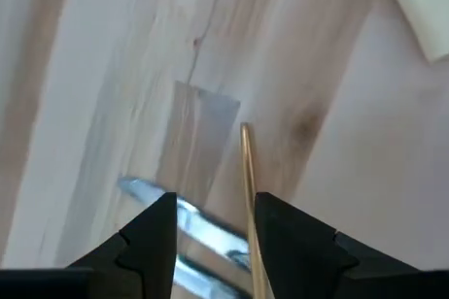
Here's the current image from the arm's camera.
State whether the thin gold handle at pixel x=248, y=184 appears to the right or left of the fingertips in the image.
Answer:
Right.
In this image, which way should the gripper move vertically to get farther from the silvery blade at pixel x=199, y=224? Answer up or down.
Answer:
Up.
In the wrist camera's frame, what's the left/right, up/down and forward/back translation from the silvery blade at pixel x=199, y=224 to the thin gold handle at pixel x=248, y=184? In centimeters, please.
Answer:
2.7 cm to the right; 2.5 cm up; 1.0 cm back.
